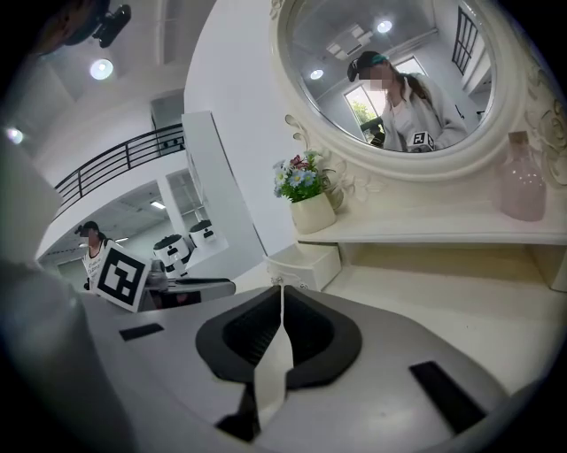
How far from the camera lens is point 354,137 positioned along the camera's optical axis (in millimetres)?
241

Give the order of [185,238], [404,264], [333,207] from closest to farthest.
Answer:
[404,264] → [333,207] → [185,238]

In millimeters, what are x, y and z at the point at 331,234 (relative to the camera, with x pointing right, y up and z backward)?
(93, -24, -256)

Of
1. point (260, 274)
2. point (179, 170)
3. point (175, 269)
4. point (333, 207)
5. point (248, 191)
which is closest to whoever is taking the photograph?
point (333, 207)

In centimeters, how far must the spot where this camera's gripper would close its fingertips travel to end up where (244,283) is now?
32.1

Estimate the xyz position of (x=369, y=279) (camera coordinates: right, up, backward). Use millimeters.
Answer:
(158, -104, -213)

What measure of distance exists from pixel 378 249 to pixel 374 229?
10.6 cm

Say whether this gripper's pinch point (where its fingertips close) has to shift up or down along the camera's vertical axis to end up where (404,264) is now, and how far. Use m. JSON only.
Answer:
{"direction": "down", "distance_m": 0.026}

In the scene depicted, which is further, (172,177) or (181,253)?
(172,177)

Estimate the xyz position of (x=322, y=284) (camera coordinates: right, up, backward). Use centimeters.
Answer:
(7.3, -11.8, -23.8)

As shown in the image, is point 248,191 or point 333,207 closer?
point 333,207

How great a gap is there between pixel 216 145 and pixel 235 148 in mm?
290

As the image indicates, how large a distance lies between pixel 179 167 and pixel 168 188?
517 mm

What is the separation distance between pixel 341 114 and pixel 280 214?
1.642 ft

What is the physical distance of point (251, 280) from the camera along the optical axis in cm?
37.7

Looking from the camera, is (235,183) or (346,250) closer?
(346,250)

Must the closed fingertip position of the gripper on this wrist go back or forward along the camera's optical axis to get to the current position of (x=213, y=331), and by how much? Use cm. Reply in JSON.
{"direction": "back", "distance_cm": 6.2}

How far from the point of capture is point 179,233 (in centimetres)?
238.9

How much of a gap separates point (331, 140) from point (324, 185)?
0.359 feet

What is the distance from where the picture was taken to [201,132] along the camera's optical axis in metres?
0.838

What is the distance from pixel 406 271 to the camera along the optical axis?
18.3 cm

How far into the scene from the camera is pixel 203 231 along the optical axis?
200.8cm

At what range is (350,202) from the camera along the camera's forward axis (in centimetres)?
31.2

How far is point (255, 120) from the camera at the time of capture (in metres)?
0.492

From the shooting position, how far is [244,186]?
892mm

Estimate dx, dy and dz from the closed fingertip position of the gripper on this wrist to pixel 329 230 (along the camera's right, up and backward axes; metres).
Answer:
(0.103, 0.037, -0.173)

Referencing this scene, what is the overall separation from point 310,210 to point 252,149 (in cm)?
51.3
